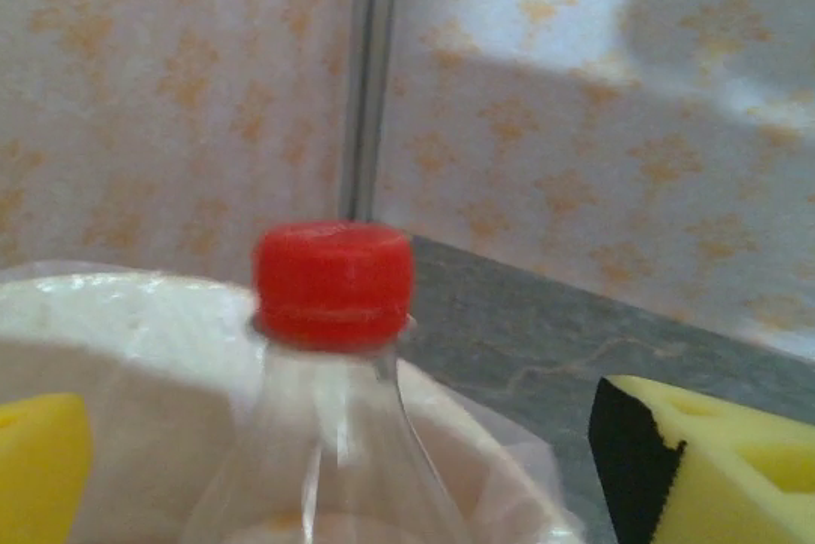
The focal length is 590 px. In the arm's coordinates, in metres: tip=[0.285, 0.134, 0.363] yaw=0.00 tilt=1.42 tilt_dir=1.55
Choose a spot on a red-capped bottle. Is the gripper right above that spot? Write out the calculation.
Red-capped bottle: pixel (329, 469)
Where the gripper would land: (328, 493)
Error right in the picture: about 0.000 m
Error up in the picture: about 0.004 m
Picture right, in the arm's axes = (cos(yaw), sin(yaw)) = (cos(0.00), sin(0.00)) = (1.000, 0.000)
Picture up, in the arm's axes = (-sin(yaw), cos(yaw)) = (0.000, 1.000)
Move = error right * picture right + error up * picture up = 0.000 * (1.000, 0.000) + 0.004 * (0.000, 1.000) = (0.000, 0.004) m
Target = tip + move = (0.285, 0.134) + (0.000, 0.004) = (0.285, 0.138) m
Distance to move = sqrt(0.000^2 + 0.004^2) = 0.004 m
Lined up (within 0.02 m)? 0.004 < 0.02, so yes
